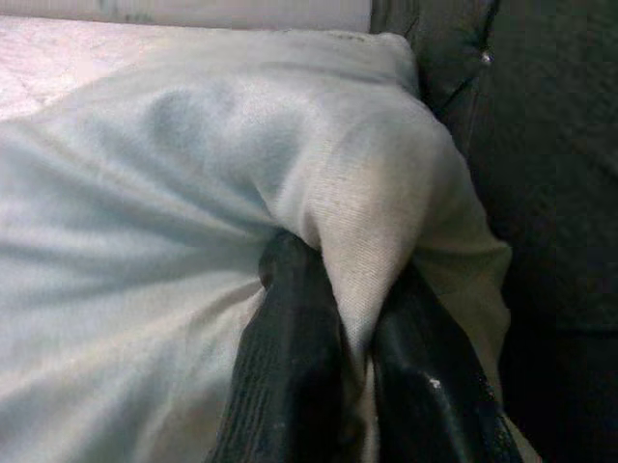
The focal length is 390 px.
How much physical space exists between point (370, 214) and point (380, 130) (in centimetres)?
1.7

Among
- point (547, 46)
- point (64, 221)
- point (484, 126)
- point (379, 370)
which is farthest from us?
point (484, 126)

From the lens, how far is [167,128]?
0.325 feet

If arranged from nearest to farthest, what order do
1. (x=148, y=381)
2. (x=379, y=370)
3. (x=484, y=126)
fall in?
(x=379, y=370) → (x=148, y=381) → (x=484, y=126)

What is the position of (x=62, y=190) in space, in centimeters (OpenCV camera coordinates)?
(-6.8, -1.0, 10.8)

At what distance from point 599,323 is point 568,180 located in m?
0.069

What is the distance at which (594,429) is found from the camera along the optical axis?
0.171 meters

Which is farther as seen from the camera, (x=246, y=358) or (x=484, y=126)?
(x=484, y=126)

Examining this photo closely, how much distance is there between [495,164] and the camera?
270 millimetres

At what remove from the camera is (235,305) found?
9.6cm

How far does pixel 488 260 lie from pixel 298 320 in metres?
0.088

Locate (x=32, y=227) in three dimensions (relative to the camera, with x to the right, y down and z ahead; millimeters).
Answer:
(-77, 0, 109)

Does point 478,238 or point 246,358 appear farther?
point 478,238

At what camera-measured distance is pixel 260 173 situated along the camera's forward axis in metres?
0.086

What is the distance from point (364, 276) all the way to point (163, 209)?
0.193 feet

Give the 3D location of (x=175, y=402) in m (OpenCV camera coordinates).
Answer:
(-0.027, 0.035, 0.079)

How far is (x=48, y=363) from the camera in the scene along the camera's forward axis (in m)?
0.088

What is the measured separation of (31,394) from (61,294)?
26 mm

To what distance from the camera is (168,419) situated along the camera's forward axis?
3.03 inches

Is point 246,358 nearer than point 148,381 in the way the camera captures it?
Yes

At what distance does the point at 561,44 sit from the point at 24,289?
0.257 metres

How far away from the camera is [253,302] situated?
0.316ft

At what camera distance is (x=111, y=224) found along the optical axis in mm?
105
